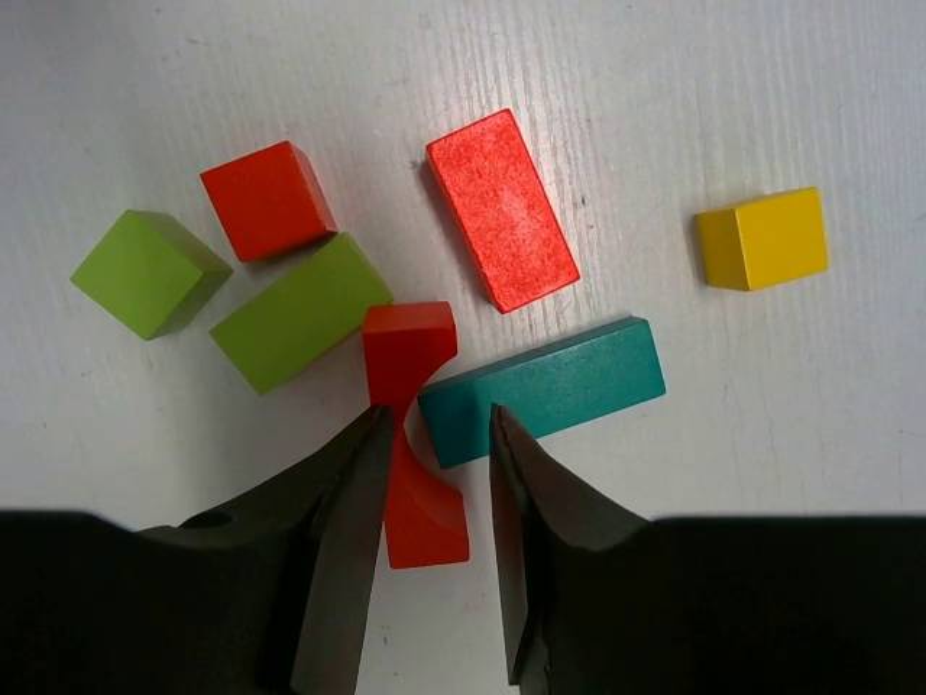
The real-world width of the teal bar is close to 3 centimetres.
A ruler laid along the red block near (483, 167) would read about 5 centimetres.
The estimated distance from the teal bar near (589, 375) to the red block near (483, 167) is 7 centimetres.
